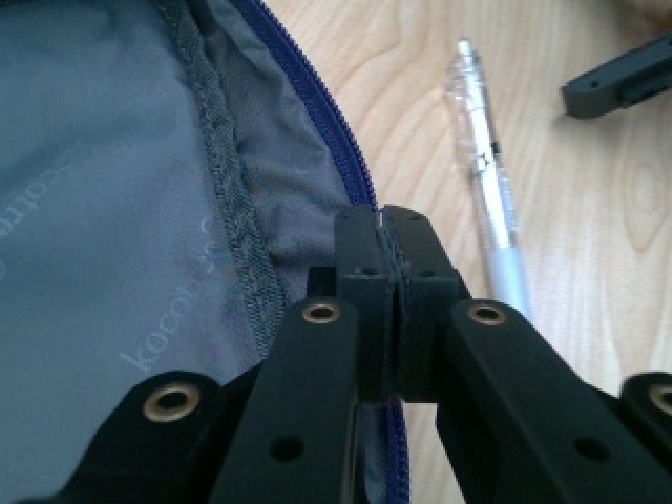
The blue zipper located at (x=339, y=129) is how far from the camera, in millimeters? Close to 146mm.
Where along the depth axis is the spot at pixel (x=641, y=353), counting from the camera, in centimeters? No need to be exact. Depth: 16cm.
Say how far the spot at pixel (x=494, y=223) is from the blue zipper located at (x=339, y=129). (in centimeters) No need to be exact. It comes to 6cm.
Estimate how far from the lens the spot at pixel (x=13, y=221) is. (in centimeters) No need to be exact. 12cm from the camera.
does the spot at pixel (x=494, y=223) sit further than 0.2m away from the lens no
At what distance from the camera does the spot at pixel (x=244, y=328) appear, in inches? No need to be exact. Its depth is about 5in.
